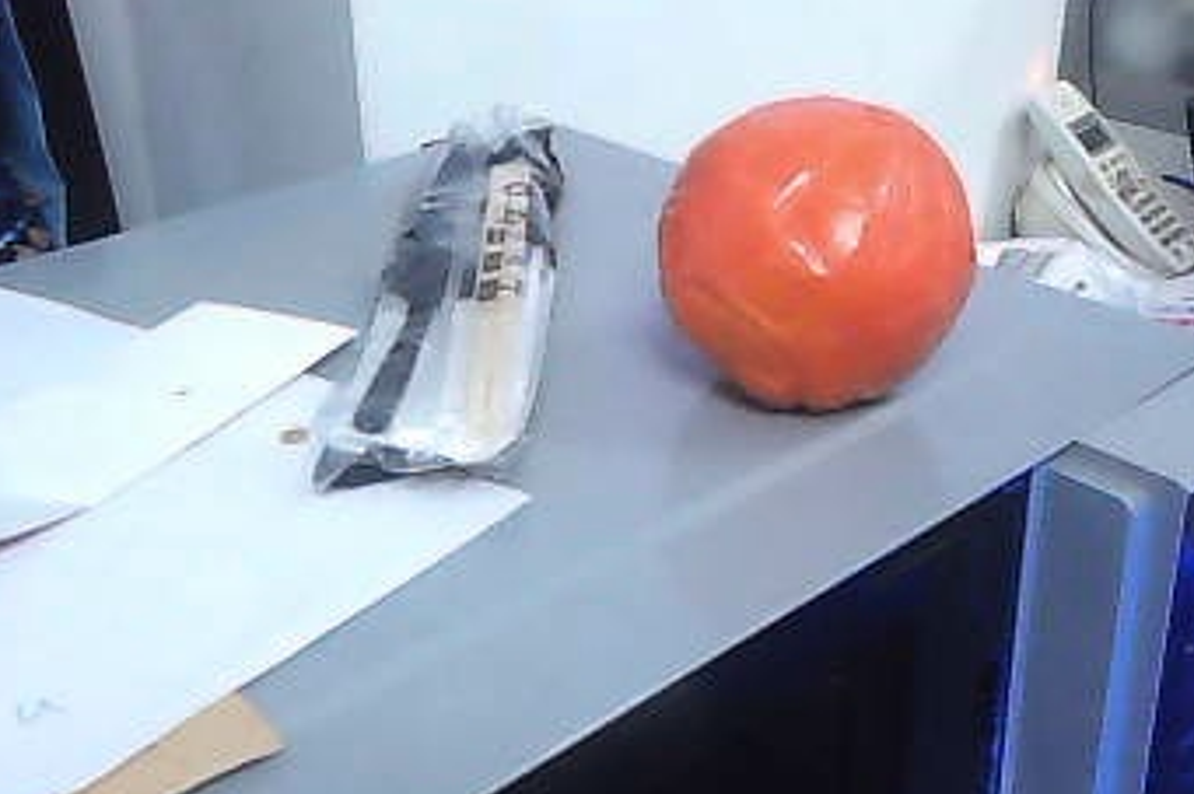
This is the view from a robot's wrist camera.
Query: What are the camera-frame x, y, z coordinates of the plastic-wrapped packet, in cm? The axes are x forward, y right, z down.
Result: (42.9, -4.4, -1.0)
